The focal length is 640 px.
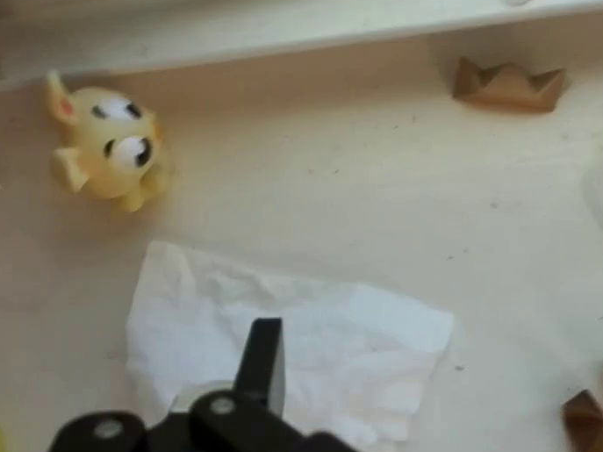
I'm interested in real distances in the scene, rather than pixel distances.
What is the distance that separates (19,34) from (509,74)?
287 millimetres

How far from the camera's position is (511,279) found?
0.398 meters

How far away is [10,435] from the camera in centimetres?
42.3

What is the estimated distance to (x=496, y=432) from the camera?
0.386 meters

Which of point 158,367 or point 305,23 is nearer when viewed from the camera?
point 305,23

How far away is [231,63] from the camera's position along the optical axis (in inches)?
17.37

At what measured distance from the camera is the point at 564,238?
39.6 cm

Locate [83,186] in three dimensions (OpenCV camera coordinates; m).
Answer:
(-0.115, -0.021, 0.351)

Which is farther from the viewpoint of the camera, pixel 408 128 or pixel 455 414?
pixel 408 128

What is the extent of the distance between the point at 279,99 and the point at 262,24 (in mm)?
82

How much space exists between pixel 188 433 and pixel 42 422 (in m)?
0.352

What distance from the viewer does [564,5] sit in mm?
342

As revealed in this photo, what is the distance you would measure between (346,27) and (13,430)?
1.070 ft

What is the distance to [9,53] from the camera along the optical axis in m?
0.375

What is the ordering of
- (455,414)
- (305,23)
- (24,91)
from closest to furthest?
(305,23), (455,414), (24,91)

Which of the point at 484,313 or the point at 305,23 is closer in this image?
the point at 305,23

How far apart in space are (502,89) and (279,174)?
0.497 feet

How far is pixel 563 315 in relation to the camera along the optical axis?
0.390 meters

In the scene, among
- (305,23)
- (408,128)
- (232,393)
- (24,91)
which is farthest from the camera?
(24,91)

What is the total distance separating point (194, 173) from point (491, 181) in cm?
19.4

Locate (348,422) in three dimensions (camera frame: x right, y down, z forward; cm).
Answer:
(2.9, 12.1, 38.8)

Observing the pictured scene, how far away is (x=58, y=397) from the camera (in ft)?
1.385

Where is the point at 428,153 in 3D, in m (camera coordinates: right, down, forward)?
(0.083, -0.047, 0.418)
